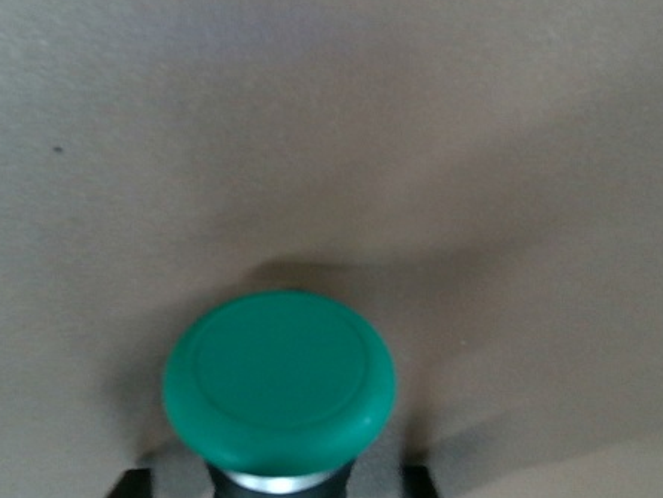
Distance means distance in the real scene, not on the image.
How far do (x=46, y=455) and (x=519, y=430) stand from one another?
118mm

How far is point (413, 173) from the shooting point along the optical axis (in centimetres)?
10.3

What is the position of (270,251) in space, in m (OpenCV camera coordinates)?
(-0.012, 0.001, 0.111)

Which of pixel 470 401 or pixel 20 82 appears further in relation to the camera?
pixel 470 401

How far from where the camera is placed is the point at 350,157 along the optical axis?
0.333ft

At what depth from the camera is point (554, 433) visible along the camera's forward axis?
13.9cm

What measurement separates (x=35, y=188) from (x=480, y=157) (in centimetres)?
8.0

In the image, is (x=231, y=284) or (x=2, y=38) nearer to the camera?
(x=2, y=38)

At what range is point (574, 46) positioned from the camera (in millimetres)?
93

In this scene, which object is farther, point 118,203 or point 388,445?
point 388,445

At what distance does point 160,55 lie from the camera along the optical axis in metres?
0.092

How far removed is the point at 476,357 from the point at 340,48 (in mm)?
71

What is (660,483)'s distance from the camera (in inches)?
5.89

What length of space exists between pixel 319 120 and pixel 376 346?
0.129 ft

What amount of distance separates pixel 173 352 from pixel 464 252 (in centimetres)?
5.7

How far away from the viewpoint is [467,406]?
13.4 centimetres

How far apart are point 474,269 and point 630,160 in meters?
0.033

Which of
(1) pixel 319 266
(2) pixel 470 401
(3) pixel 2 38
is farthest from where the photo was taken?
(2) pixel 470 401

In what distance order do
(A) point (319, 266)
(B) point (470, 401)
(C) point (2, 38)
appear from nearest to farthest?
(C) point (2, 38) < (A) point (319, 266) < (B) point (470, 401)

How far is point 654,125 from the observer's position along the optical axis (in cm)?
9.9

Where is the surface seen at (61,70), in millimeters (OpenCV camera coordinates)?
(-44, -29, 93)

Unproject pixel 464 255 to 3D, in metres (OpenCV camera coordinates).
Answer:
(0.026, 0.001, 0.112)

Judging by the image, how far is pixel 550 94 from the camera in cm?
9.6
